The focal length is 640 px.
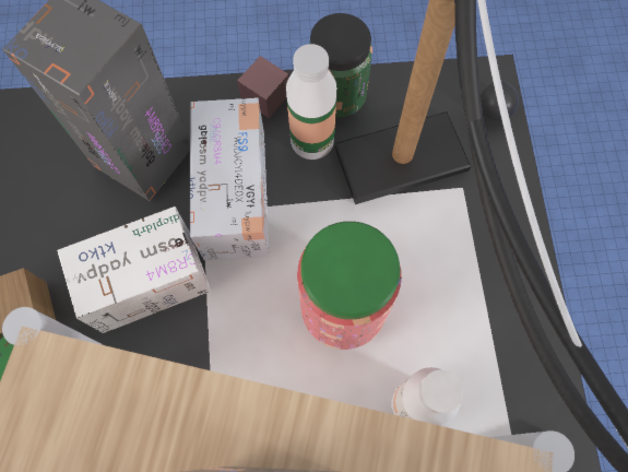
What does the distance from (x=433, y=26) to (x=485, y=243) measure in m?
0.262

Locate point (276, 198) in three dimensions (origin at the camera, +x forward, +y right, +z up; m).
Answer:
(0.653, -0.038, 0.039)

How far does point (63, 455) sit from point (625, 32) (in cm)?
165.8

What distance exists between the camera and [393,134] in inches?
25.95

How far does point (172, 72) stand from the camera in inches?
60.66

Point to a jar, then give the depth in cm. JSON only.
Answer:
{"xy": [345, 58], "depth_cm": 58.8}

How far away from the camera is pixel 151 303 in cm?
58.3

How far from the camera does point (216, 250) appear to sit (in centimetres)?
60.5

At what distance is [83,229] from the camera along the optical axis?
644 mm

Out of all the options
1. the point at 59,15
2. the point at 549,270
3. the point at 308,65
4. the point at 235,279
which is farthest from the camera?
the point at 235,279

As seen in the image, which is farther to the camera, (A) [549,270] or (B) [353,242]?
(B) [353,242]

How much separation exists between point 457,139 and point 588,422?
0.337 m

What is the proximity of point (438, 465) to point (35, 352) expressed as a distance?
21.4 cm

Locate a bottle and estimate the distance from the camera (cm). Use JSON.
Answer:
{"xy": [428, 397], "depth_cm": 45.7}

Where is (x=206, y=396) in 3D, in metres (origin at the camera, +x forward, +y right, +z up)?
(0.326, -0.055, -0.082)

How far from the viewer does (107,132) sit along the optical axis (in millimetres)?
516

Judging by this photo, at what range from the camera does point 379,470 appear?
0.314 m

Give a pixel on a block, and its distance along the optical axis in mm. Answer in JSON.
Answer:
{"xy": [264, 85], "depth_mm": 653}

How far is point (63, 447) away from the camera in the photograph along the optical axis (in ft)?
1.045

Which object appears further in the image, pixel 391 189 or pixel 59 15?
pixel 391 189
